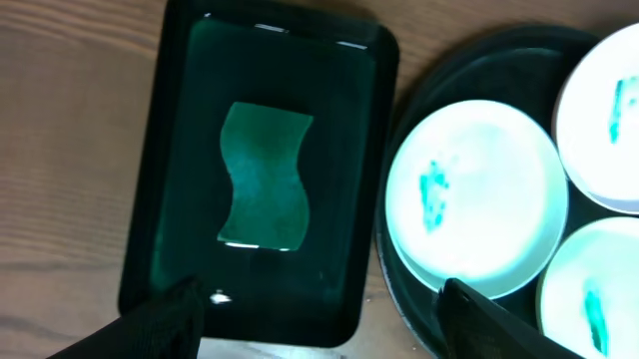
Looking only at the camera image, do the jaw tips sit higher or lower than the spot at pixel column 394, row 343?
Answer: In the camera image, the jaw tips appear higher than the spot at pixel column 394, row 343.
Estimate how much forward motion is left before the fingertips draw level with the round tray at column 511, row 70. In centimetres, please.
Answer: 27.0 cm or so.
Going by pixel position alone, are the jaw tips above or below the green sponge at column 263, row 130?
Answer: The jaw tips appear below the green sponge at column 263, row 130 in the image.
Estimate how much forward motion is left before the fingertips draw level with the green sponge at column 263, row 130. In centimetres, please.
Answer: 18.3 cm or so.
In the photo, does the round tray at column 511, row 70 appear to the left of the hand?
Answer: No.
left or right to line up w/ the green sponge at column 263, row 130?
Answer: Left, that's it.
